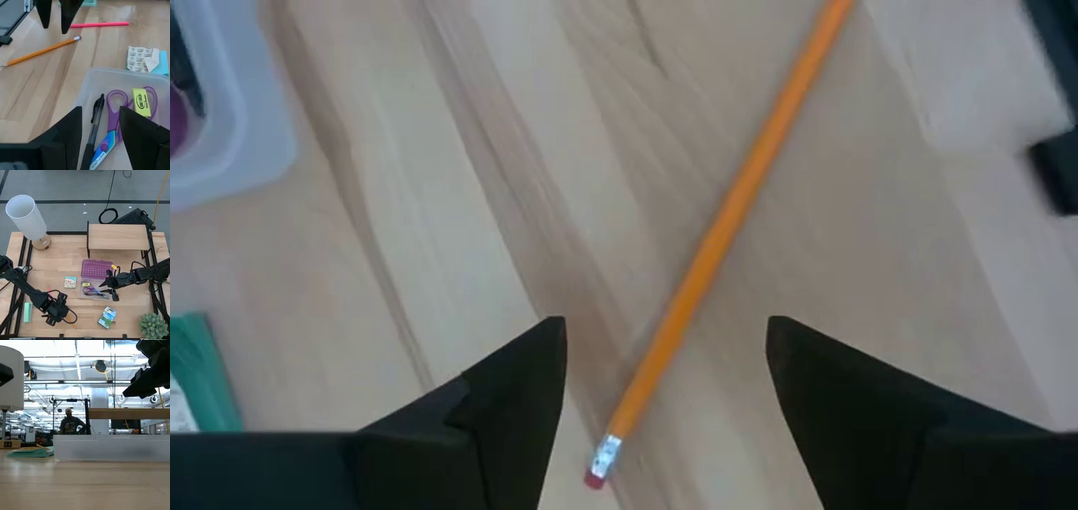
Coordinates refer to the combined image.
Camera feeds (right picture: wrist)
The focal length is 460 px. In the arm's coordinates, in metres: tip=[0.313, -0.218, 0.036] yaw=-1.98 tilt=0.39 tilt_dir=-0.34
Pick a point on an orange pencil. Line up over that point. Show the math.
Orange pencil: at (729, 232)
Where the gripper would land: (663, 323)
Offset right in the picture ≈ 0.021 m
Offset up in the picture ≈ 0.029 m
Picture right, in the arm's axes = (cos(yaw), sin(yaw)) = (cos(-1.98), sin(-1.98)) = (-0.398, -0.917)
Picture up, in the arm's axes = (-sin(yaw), cos(yaw)) = (0.917, -0.398)
Move = offset right * picture right + offset up * picture up = 0.021 * (-0.398, -0.917) + 0.029 * (0.917, -0.398) = (0.018, -0.031) m
New position = tip + move = (0.313, -0.218) + (0.018, -0.031) = (0.331, -0.249) m
Length of the move = sqrt(0.018^2 + (-0.031)^2) = 0.036 m
Lined up to begin with (within 0.02 m)? 0.036 >= 0.02, so no
